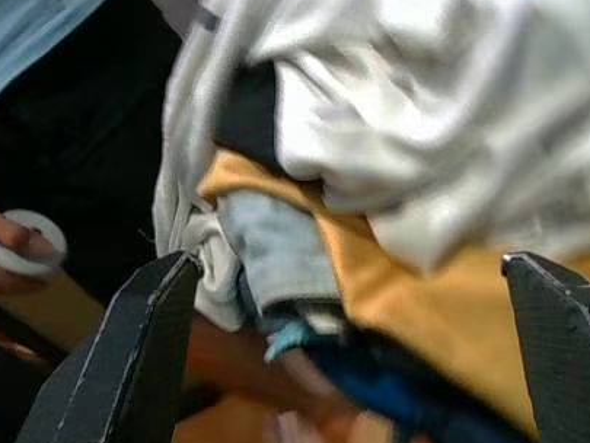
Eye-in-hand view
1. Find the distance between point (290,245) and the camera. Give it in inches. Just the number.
7.9
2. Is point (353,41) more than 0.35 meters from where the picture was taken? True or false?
False
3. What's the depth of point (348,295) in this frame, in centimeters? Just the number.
17.9
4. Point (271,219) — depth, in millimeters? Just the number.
205
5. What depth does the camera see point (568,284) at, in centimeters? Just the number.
9.2
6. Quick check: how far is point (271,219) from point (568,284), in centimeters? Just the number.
12.4
